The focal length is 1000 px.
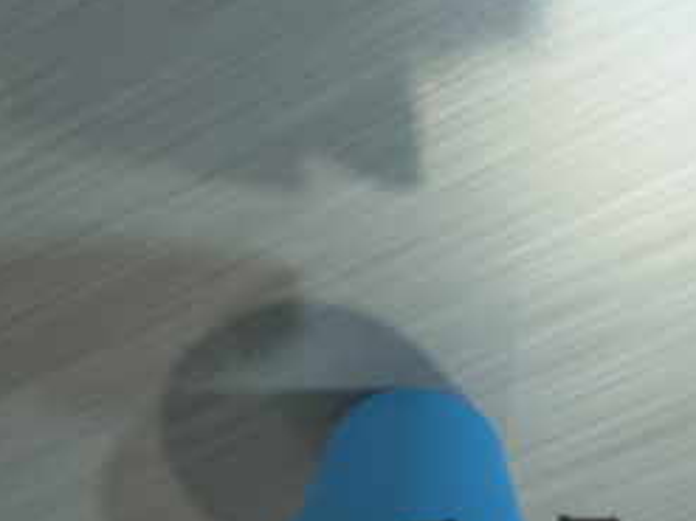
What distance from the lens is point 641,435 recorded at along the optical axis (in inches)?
11.21

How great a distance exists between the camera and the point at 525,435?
289 millimetres

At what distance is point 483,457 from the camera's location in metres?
0.26

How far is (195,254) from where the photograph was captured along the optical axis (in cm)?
27.6

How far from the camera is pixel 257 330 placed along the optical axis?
0.28 m
